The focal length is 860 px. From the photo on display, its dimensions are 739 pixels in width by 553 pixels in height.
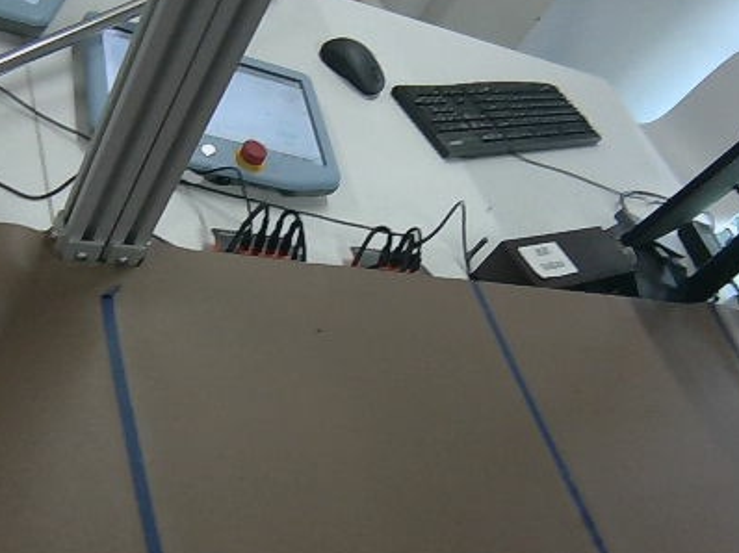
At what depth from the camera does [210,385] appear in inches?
25.23

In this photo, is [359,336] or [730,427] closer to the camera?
[359,336]

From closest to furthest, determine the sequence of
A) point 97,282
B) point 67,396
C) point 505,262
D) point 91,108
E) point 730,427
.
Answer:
point 67,396
point 97,282
point 91,108
point 730,427
point 505,262

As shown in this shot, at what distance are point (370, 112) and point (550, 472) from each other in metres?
0.651

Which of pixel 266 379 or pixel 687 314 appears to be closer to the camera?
pixel 266 379

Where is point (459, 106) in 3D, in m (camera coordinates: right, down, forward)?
(0.141, -0.268, 1.383)

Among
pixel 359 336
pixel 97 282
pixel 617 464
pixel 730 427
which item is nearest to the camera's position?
pixel 97 282

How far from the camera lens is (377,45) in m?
1.405

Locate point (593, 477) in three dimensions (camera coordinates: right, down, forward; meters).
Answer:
(0.205, 0.185, 0.801)

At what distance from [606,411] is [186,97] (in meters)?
0.539

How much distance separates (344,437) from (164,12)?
34.4cm

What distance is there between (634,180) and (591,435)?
0.843 metres

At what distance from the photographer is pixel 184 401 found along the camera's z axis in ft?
2.034

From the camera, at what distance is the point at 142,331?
64.0 centimetres

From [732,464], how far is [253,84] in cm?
71.1

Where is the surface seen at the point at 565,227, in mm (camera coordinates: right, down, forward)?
(294, -74, 1323)

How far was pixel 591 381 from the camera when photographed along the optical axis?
0.901 m

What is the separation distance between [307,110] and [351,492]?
0.609 metres

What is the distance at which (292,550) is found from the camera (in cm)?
58.6

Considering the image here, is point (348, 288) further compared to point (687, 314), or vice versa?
point (687, 314)

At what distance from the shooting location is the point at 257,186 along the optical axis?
0.986 m

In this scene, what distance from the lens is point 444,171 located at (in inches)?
49.31

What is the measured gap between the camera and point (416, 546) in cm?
64.6
